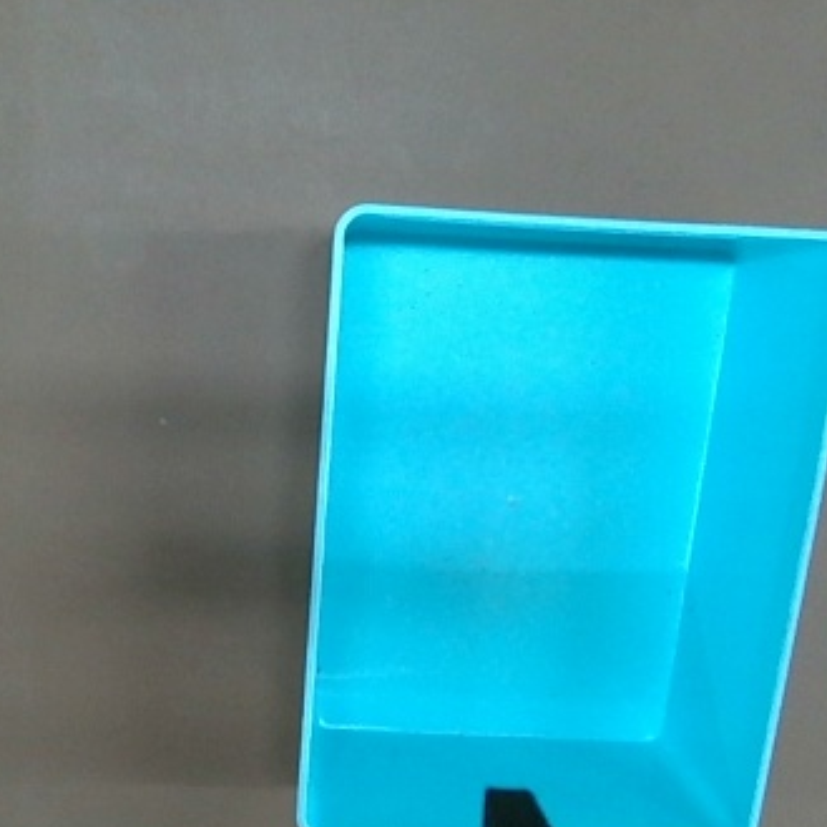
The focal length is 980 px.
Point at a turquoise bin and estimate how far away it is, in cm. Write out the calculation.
Location: (772, 534)
Edges: (317, 519), (811, 552)
Size in the image = sqrt((811 - 317)**2 + (552 - 519)**2) = 495 px
Physical size ~ 25.4 cm
Depth = focal length * physical size / size in the image = 980 * 25.4 / 495 = 50.3 cm
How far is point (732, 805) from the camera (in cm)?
51.4
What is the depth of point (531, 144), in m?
0.518
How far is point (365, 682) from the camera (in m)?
0.589
